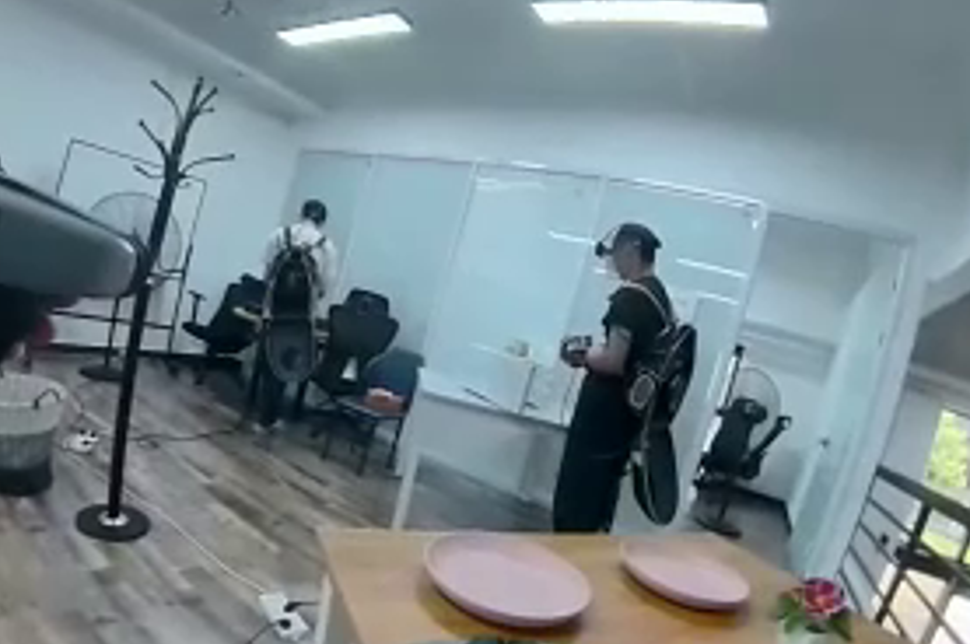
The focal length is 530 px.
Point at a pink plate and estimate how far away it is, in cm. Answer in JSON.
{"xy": [502, 579], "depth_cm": 77.3}
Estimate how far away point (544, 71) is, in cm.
370.3
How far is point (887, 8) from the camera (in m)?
2.165
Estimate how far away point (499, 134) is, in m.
3.869
